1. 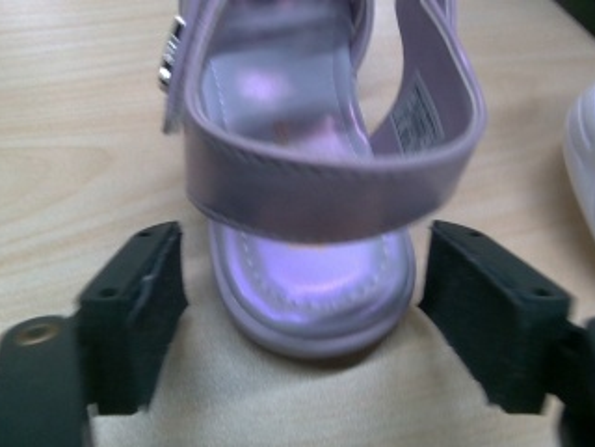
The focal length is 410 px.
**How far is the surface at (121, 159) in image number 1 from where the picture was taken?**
Approx. 0.134 meters.

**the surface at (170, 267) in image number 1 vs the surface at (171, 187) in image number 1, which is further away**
The surface at (171, 187) in image number 1.

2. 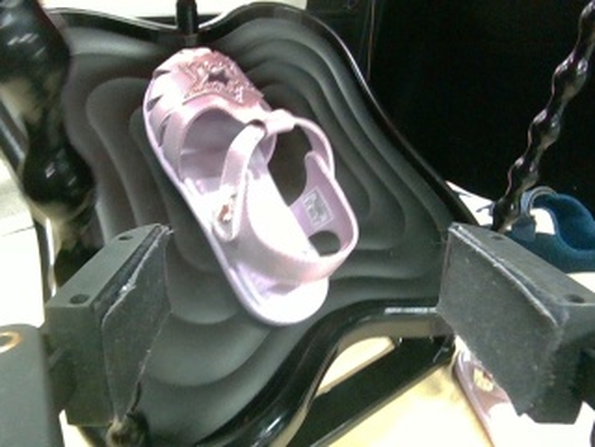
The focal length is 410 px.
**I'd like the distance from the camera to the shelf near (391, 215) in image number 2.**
Approx. 0.294 meters.

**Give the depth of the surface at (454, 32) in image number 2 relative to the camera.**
Approx. 1.114 meters.

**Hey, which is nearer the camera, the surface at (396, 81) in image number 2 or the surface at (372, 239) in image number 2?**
The surface at (372, 239) in image number 2.

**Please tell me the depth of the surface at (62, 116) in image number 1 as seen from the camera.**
Approx. 0.142 meters.

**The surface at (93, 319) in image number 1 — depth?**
Approx. 0.061 meters.

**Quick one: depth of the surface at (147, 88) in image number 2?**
Approx. 0.264 meters.

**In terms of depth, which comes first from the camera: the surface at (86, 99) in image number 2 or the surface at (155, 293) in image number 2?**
The surface at (155, 293) in image number 2.

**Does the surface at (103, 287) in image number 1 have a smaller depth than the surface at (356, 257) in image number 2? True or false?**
True.

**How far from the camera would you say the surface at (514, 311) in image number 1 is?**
Approx. 0.068 meters.

